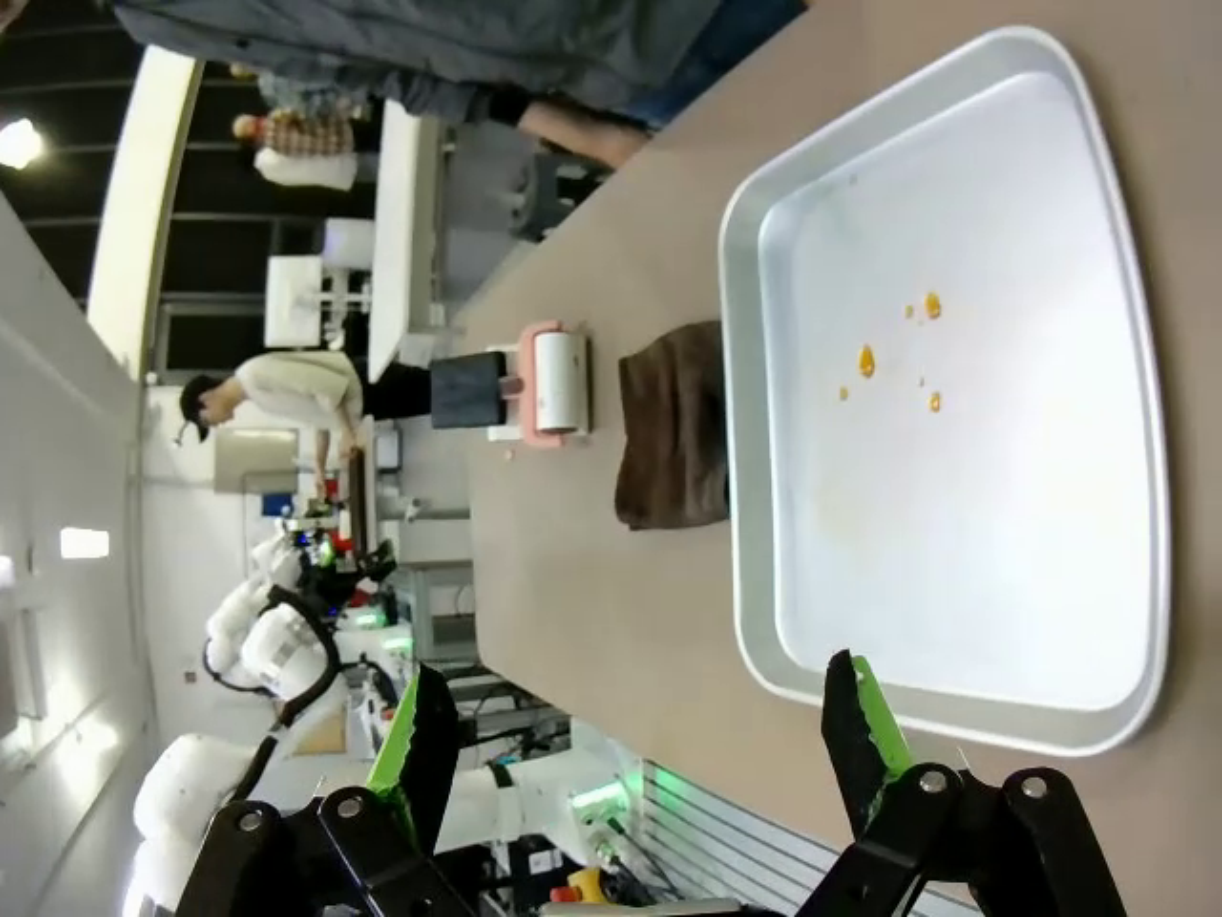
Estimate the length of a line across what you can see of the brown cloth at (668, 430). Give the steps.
Actual size ≈ 16.3 cm
Edge pixels: (666, 334), (672, 527)
Apparent size = √((672 - 666)² + (527 - 334)²) = 193 px
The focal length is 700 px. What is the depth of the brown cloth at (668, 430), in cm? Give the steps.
Distance = focal length × actual size / apparent size = 700 × 16.3 / 193 = 59.1 cm
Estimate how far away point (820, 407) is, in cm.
44.2
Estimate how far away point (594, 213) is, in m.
0.746
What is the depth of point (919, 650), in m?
0.366
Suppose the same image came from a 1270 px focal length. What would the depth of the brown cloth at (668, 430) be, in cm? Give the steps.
Distance = focal length × actual size / apparent size = 1270 × 16.3 / 193 = 107.3 cm
